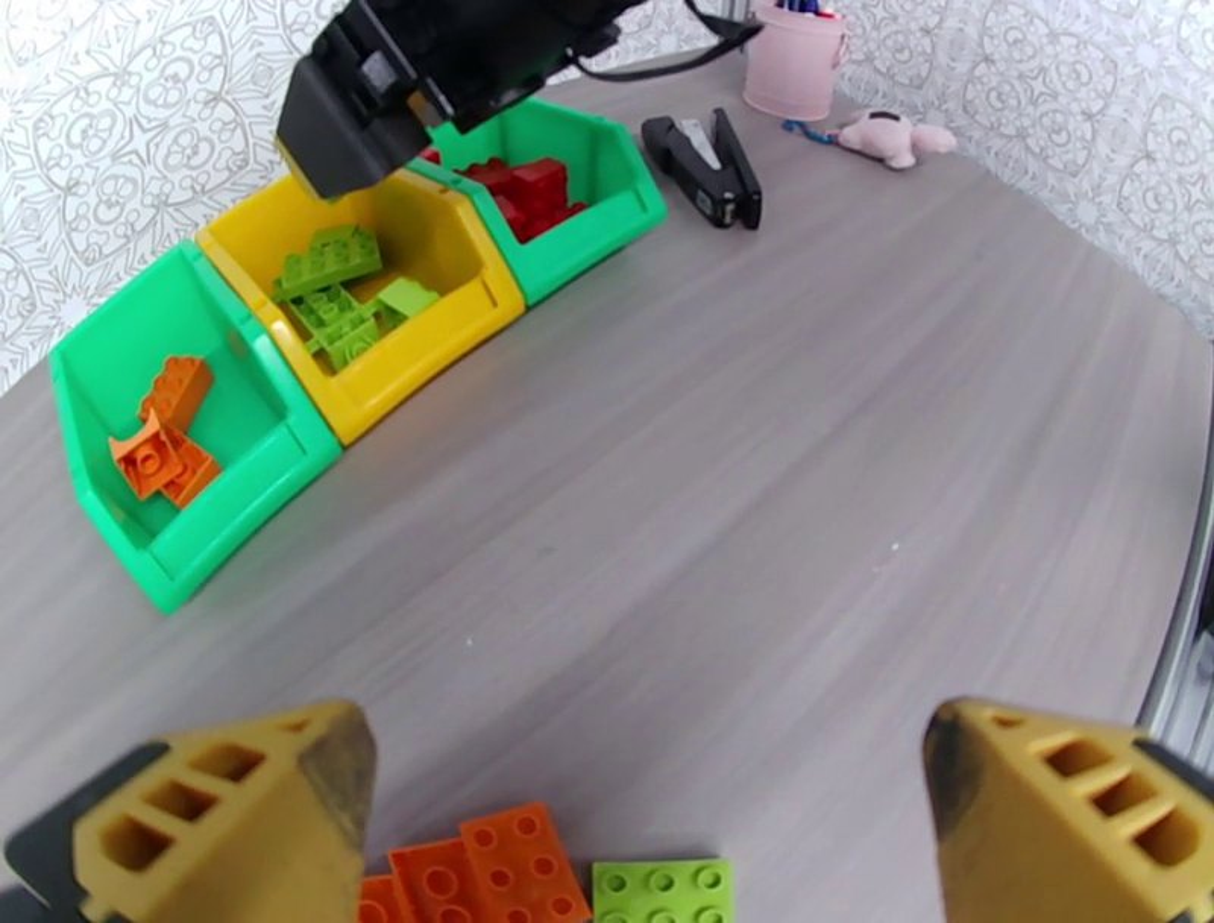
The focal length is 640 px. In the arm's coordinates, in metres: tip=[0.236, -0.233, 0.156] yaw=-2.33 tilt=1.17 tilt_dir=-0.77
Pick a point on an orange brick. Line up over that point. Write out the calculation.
Orange brick: pixel (516, 853)
Where the gripper would land: (621, 823)
Error right in the picture ≈ -0.038 m
Error up in the picture ≈ -0.015 m
Picture right, in the arm's axes = (cos(yaw), sin(yaw)) = (cos(-2.33), sin(-2.33)) = (-0.688, -0.725)
Picture up, in the arm's axes = (-sin(yaw), cos(yaw)) = (0.725, -0.688)
Move = error right × picture right + error up × picture up = -0.038 × (-0.688, -0.725) + (-0.015) × (0.725, -0.688) = (0.015, 0.038) m
Target = tip + move = (0.236, -0.233) + (0.015, 0.038) = (0.251, -0.195) m
Distance to move = √(0.015² + 0.038²) = 0.041 m
Lined up before the move (within 0.02 m)? 0.041 ≥ 0.02, so no
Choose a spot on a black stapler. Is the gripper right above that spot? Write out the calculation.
Black stapler: pixel (713, 175)
Where the gripper would land: (621, 823)
Error right in the picture ≈ 0.058 m
Error up in the picture ≈ 0.393 m
Picture right, in the arm's axes = (cos(yaw), sin(yaw)) = (cos(-2.33), sin(-2.33)) = (-0.688, -0.725)
Picture up, in the arm's axes = (-sin(yaw), cos(yaw)) = (0.725, -0.688)
Move = error right × picture right + error up × picture up = 0.058 × (-0.688, -0.725) + 0.393 × (0.725, -0.688) = (0.245, -0.312) m
Target = tip + move = (0.236, -0.233) + (0.245, -0.312) = (0.481, -0.545) m
Distance to move = √(0.245² + (-0.312)²) = 0.397 m
Lined up (within 0.02 m)? 0.397 ≥ 0.02, so no
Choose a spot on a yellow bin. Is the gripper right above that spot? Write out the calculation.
Yellow bin: pixel (436, 242)
Where the gripper would land: (621, 823)
Error right in the picture ≈ -0.109 m
Error up in the picture ≈ 0.273 m
Picture right, in the arm's axes = (cos(yaw), sin(yaw)) = (cos(-2.33), sin(-2.33)) = (-0.688, -0.725)
Picture up, in the arm's axes = (-sin(yaw), cos(yaw)) = (0.725, -0.688)
Move = error right × picture right + error up × picture up = -0.109 × (-0.688, -0.725) + 0.273 × (0.725, -0.688) = (0.273, -0.109) m
Target = tip + move = (0.236, -0.233) + (0.273, -0.109) = (0.509, -0.342) m
Distance to move = √(0.273² + (-0.109)²) = 0.294 m
Lined up (within 0.02 m)? 0.294 ≥ 0.02, so no
